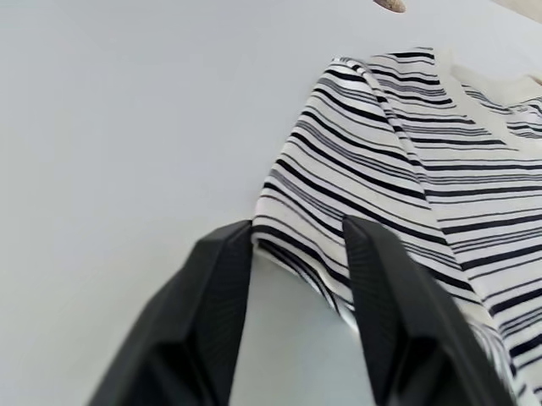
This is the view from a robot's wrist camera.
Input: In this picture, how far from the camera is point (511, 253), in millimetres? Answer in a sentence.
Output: The z-distance from the camera to point (511, 253) is 144 millimetres.
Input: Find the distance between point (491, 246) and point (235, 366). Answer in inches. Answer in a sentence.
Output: A straight line from point (491, 246) to point (235, 366) would be 5.9 inches long.
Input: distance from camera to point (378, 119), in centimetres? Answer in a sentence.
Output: Looking through the camera, point (378, 119) is about 16.2 centimetres away.
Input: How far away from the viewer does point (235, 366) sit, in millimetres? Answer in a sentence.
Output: Measured from the camera, point (235, 366) is 74 millimetres away.
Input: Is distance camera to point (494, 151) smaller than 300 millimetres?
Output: yep
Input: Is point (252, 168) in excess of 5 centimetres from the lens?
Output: yep
